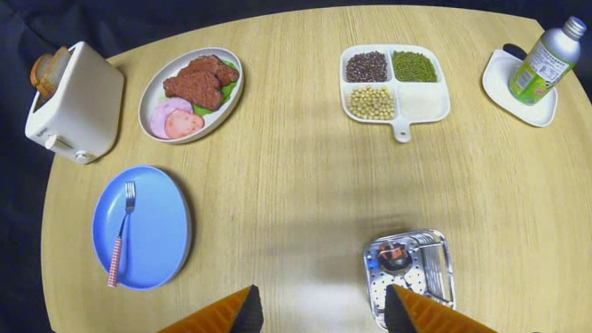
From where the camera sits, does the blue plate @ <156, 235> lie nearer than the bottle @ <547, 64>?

No.

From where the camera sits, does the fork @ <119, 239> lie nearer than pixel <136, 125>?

Yes.

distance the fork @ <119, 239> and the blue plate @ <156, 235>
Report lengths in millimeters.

I'd say 69 mm.

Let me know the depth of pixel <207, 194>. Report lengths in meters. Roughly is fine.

About 0.41 m from the camera.

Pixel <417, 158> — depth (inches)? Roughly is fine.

14 in.

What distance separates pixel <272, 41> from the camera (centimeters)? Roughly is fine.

About 50 cm from the camera.

